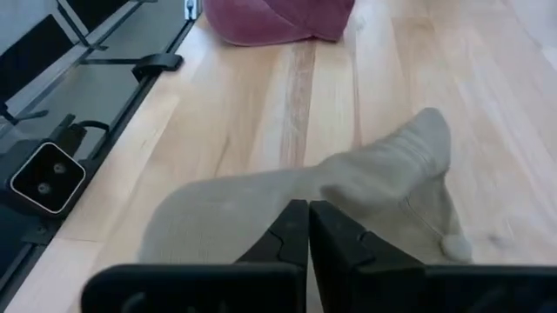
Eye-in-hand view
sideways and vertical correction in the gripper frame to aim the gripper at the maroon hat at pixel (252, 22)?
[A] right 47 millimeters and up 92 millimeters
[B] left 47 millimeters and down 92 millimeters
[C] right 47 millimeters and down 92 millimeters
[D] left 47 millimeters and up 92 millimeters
D
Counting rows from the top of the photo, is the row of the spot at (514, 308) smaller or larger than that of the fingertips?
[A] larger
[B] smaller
A
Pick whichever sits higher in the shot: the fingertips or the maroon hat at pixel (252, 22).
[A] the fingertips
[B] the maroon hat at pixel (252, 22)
B
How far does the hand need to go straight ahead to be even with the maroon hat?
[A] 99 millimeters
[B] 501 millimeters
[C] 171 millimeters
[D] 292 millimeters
D
